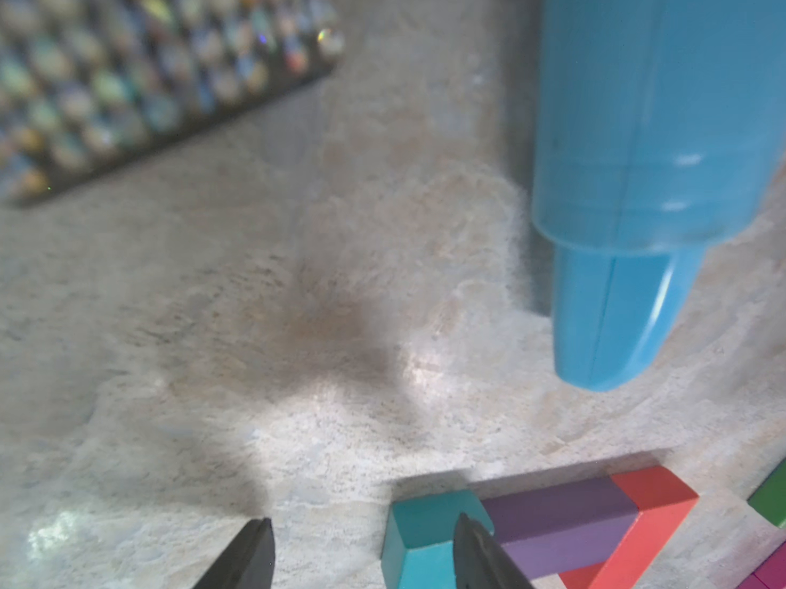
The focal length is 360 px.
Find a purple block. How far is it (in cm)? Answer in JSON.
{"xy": [562, 525], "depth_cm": 11.7}
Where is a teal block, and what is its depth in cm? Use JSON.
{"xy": [417, 563], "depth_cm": 10.5}
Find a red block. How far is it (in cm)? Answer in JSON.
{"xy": [658, 492], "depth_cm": 13.2}
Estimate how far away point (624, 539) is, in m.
0.132
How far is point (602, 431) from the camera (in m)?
0.121
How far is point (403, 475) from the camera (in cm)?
10.7
